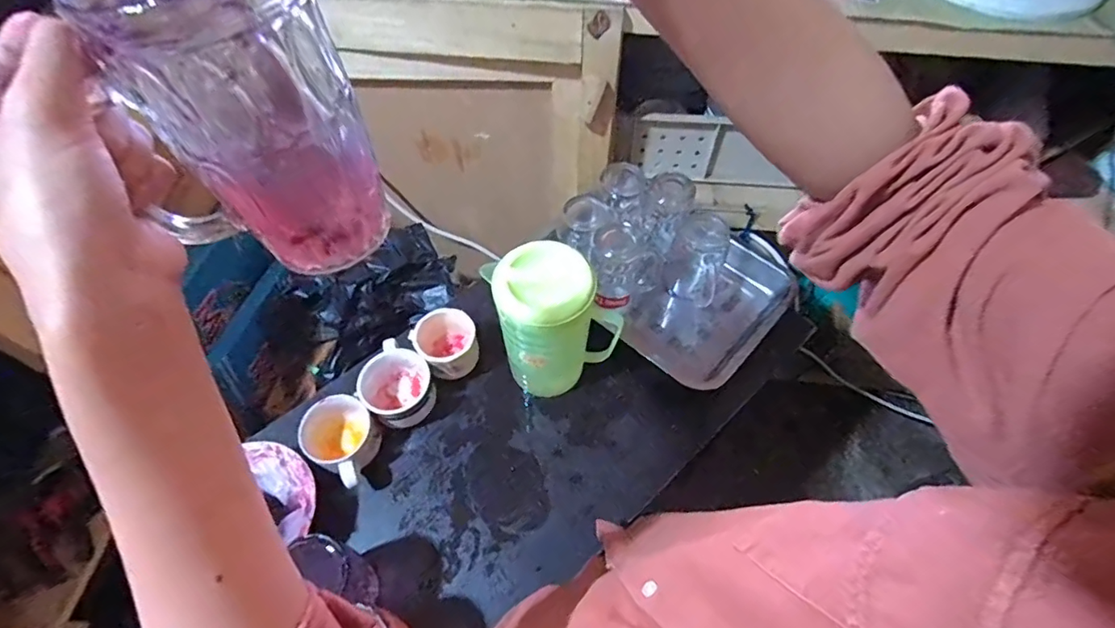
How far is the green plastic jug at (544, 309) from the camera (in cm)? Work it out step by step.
Endpoints: (503, 256), (577, 383)
Real size: about 17.8 cm
Size in the image = sqrt((577 - 503)^2 + (383 - 256)^2) = 147 px
Focal length: about 530 px
Depth = focal length * real size / size in the image = 530 * 17.8 / 147 = 64.2 cm
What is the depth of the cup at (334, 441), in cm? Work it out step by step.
Endpoints: (308, 409), (373, 459)
Real size: about 9.9 cm
Size in the image = sqrt((373 - 308)^2 + (459 - 409)^2) = 82 px
Depth = focal length * real size / size in the image = 530 * 9.9 / 82 = 64.0 cm
